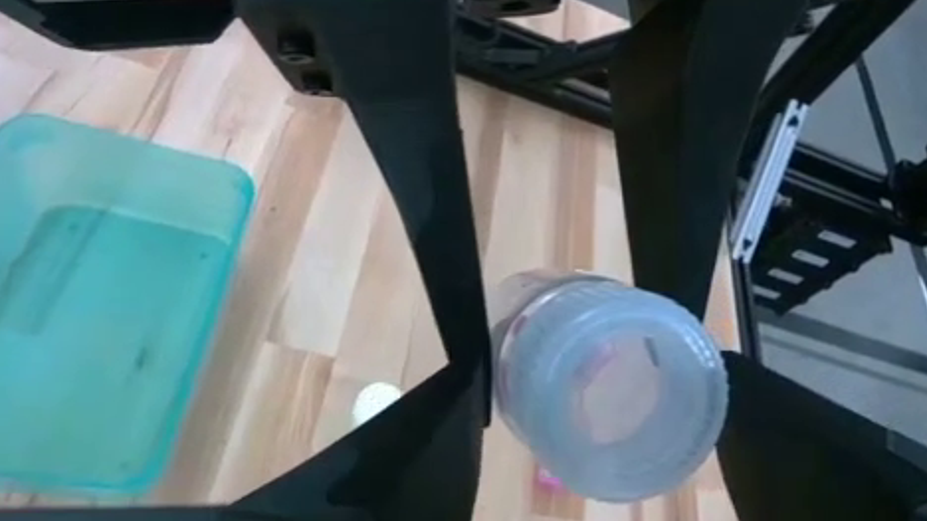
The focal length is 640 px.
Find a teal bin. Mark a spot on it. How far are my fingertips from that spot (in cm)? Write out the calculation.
Where the fingertips would meet: at (592, 382), depth ≈ 11.0 cm
Teal bin: at (54, 306), depth ≈ 35.8 cm
Forward = object depth - fingertip depth = 35.8 - 11.0 = 24.8 cm
Right of the fingertips ≈ -28.0 cm
Down from the fingertips ≈ 0.1 cm
Total distance = √(forward² + right² + down²) = √(24.8² + (-28.0)² + 0.1²) = 37.4 cm
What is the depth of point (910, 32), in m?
3.004
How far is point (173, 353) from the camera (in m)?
0.371
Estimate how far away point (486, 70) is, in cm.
58.8
